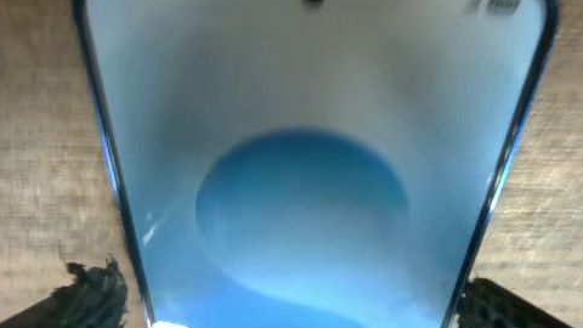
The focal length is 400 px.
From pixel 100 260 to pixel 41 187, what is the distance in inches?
0.91

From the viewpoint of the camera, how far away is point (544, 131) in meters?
0.08

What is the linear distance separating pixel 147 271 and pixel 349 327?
0.169 ft

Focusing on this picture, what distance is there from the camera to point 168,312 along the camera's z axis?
4.00 inches

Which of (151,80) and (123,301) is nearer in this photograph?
(151,80)

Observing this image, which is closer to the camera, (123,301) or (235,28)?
(235,28)

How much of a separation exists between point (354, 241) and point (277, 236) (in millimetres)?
17

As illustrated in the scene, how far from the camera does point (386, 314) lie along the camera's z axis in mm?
97

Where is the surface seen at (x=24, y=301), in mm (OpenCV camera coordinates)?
(-74, 38, 111)

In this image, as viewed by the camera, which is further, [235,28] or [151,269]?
[151,269]

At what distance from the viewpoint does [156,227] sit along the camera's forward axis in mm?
89

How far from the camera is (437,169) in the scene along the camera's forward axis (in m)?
0.08

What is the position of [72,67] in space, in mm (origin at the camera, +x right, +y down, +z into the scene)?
(-42, -19, 77)

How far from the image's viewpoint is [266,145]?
7.7cm

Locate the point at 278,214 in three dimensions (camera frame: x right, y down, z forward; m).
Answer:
(-0.003, 0.011, 0.084)

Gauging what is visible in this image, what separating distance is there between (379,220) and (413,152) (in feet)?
0.06

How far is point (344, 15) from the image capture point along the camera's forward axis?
66 millimetres

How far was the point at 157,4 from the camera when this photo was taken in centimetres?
6.7

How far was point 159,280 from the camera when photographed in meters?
0.10

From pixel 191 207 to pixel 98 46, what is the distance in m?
0.04
